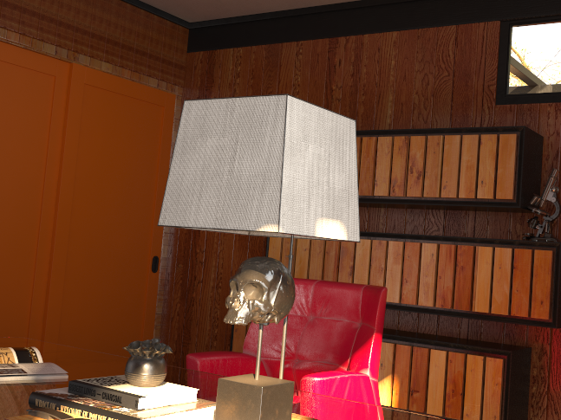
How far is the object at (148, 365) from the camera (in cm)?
190.4
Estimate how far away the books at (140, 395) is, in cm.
189.2
